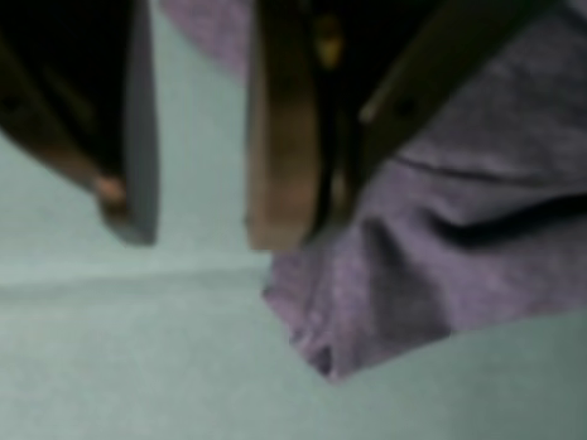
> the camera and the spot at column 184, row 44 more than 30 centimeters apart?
no
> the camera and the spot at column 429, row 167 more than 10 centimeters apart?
yes
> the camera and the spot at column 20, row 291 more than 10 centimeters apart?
yes
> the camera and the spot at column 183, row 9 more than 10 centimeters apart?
yes
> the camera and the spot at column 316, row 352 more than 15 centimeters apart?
yes
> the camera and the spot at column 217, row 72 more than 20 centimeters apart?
yes
